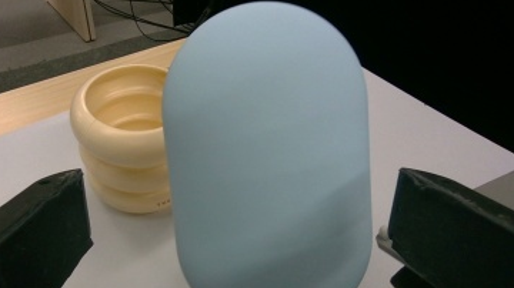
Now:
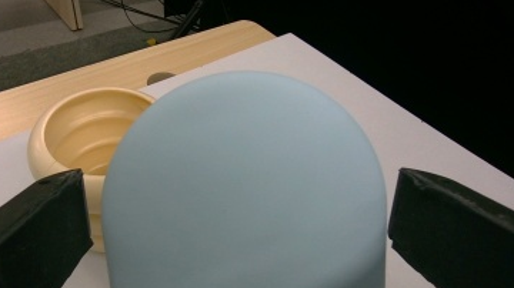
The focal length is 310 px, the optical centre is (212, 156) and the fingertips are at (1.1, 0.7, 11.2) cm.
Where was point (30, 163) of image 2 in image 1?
[74, 129]
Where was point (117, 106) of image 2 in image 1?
[144, 82]
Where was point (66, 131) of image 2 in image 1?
[103, 101]
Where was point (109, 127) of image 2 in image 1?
[138, 103]
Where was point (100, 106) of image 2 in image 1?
[129, 82]
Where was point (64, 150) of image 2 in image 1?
[104, 116]
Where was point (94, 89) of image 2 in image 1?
[124, 65]
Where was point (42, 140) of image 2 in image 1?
[83, 106]
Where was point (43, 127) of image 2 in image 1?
[84, 95]
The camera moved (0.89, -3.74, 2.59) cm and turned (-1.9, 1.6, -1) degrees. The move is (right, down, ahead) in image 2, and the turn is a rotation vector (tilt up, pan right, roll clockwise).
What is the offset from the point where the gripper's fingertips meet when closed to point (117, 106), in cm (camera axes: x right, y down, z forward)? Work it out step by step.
Same point in image 1: (144, 82)
Lens distortion: small
Without the rotation = (144, 82) rotated by (1.9, -1.6, 1) degrees = (136, 69)
Shift in y = 69 − 106 = -37 px
Pixels from centre = 69 − 156 = -87 px
Depth = (focal length × move down − pixels from centre × move ahead) / shift = (310 × (-3.74) − (-87) × 2.59) / (-37) = (-1159.4 − (-225.33)) / (-37) = -934.07 / (-37) = 25.2 cm
Right of the camera = (x − centre x) × depth / focal length = (117 − 212) × 25.2 / 310 = -7.7 cm
Down from the camera = (y − centre y) × depth / focal length = (106 − 156) × 25.2 / 310 = -4.1 cm
Offset = (right, down, depth) − fingertips = (-7.7, -4.1, 25.2) − (1.1, 0.7, 11.2) = (-8.8, -4.8, 14.0) cm
Between the fingers? no
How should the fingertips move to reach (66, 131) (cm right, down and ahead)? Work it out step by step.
Same point in image 1: (103, 101)
Lens distortion: small
Without the rotation = (103, 101) rotated by (1.9, -1.6, 1) degrees = (94, 88)
Shift in y = 88 − 131 = -43 px
Pixels from centre = 88 − 156 = -68 px
Depth = (focal length × move down − pixels from centre × move ahead) / shift = (310 × (-3.74) − (-68) × 2.59) / (-43) = (-1159.4 − (-176.12)) / (-43) = -983.28 / (-43) = 22.9 cm
Right of the camera = (x − centre x) × depth / focal length = (66 − 212) × 22.9 / 310 = -10.8 cm
Down from the camera = (y − centre y) × depth / focal length = (131 − 156) × 22.9 / 310 = -1.8 cm
Offset = (right, down, depth) − fingertips = (-10.8, -1.8, 22.9) − (1.1, 0.7, 11.2) = (-11.9, -2.5, 11.7) cm
Between the fingers? no
